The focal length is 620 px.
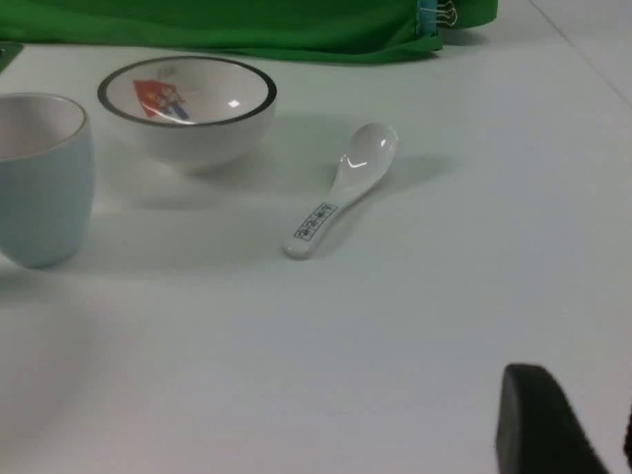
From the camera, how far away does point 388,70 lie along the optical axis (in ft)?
1.960

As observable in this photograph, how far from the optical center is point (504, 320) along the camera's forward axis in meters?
0.325

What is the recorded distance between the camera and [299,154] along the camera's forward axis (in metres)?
0.462

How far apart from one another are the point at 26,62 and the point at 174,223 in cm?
29.3

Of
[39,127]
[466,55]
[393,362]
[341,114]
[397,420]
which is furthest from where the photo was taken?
[466,55]

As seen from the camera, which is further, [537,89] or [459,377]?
[537,89]

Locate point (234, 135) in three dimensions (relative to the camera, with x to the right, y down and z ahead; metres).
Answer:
(-0.050, -0.062, 0.391)

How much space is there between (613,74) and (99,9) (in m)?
0.498

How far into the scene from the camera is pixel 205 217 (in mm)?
396

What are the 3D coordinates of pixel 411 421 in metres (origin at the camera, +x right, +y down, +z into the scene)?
(0.042, 0.082, 0.273)

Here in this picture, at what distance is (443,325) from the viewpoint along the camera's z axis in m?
0.322

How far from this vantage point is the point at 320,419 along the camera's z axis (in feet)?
0.899

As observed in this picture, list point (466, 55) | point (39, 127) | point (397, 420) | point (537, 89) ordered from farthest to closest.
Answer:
point (466, 55) > point (537, 89) > point (39, 127) > point (397, 420)

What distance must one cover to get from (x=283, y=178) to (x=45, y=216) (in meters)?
0.160

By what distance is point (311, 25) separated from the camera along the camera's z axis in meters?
0.608

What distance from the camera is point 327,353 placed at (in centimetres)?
30.6

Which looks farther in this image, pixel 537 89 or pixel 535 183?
pixel 537 89

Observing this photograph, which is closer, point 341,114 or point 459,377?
point 459,377

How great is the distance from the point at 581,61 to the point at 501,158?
24.6 cm

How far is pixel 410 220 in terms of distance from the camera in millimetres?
398

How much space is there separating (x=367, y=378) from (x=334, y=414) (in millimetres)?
26

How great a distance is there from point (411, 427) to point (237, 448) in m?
0.075

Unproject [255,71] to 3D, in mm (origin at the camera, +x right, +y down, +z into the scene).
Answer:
(-42, -117, 448)
